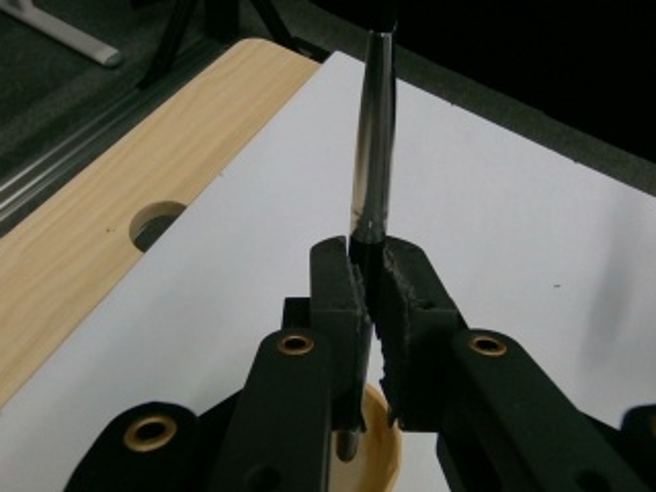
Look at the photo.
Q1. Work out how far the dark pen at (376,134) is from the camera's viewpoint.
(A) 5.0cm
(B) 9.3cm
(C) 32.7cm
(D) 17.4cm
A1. B

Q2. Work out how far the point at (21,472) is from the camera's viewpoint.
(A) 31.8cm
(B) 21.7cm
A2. B

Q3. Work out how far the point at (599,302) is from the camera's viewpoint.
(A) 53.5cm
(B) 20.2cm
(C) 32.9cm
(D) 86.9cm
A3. C

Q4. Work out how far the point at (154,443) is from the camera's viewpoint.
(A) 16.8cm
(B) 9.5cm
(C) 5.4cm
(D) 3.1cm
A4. C

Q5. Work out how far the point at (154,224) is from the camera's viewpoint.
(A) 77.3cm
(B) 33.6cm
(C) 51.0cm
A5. B

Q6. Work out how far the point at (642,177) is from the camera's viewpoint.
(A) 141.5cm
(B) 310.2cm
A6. A

